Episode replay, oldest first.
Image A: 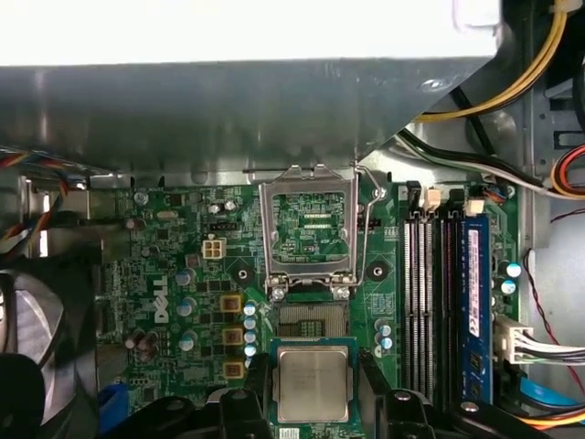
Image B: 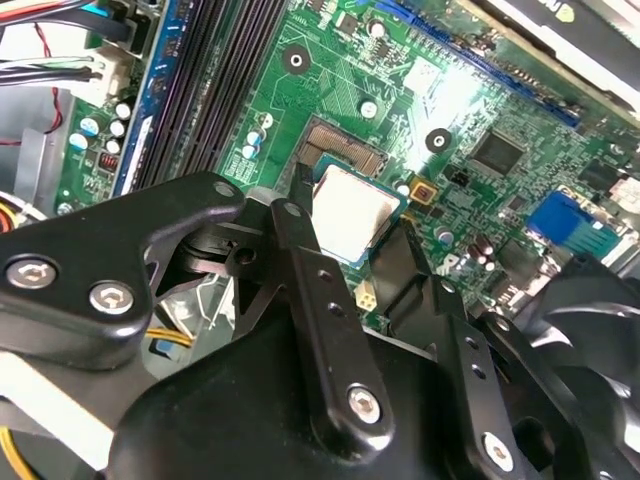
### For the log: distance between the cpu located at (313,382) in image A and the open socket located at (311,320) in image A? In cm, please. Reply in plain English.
The open socket located at (311,320) in image A lies at a distance from the cpu located at (313,382) in image A of about 5.4 cm.

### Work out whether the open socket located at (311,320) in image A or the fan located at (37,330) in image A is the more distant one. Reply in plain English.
In terms of distance to the camera, between the open socket located at (311,320) in image A and the fan located at (37,330) in image A the larger belongs to the open socket.

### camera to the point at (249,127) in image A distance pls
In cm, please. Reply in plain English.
Looking through the camera, the point at (249,127) in image A is about 10.6 cm away.

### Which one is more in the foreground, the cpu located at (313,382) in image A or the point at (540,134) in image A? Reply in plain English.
From the camera's viewpoint, the closer of the cpu located at (313,382) in image A and the point at (540,134) in image A is the cpu located at (313,382) in image A.

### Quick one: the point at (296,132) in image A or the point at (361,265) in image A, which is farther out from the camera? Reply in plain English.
Of the point at (361,265) in image A and the point at (296,132) in image A, the more distant from the viewpoint is the point at (361,265) in image A.

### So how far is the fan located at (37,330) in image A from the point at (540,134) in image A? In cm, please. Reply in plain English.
The distance separating the fan located at (37,330) in image A and the point at (540,134) in image A is roughly 26.9 cm.

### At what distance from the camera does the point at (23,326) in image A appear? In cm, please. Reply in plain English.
The range from the camera to the point at (23,326) in image A is 13.3 cm.

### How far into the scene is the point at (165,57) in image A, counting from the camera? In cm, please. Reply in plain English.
The distance between the lens and the point at (165,57) in image A is 6.0 cm.

